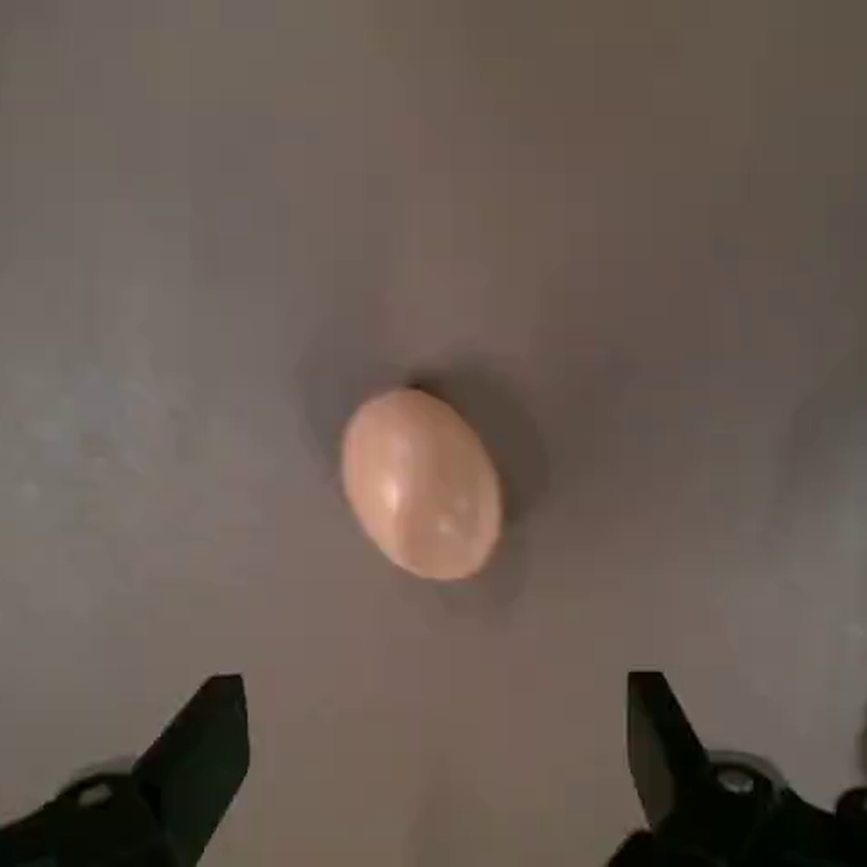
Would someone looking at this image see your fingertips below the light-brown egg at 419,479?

Yep

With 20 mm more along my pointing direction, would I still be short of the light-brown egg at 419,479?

Yep

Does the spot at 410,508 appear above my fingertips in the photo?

Yep

